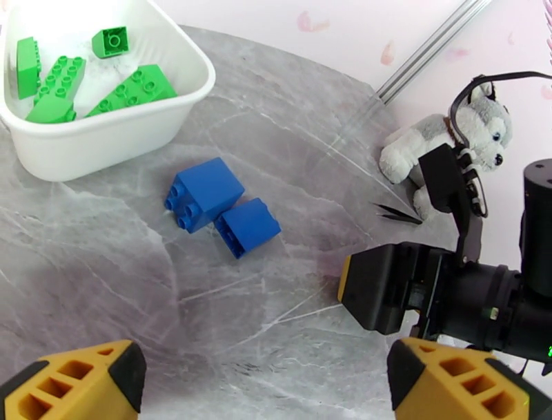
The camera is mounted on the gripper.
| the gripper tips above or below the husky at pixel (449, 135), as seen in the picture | Below. |
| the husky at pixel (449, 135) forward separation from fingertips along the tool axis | 285 mm. |
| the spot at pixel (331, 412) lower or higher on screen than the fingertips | Lower. |
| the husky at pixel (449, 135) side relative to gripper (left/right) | Right. |
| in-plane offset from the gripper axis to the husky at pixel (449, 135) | Right: 251 mm, up: 33 mm. |
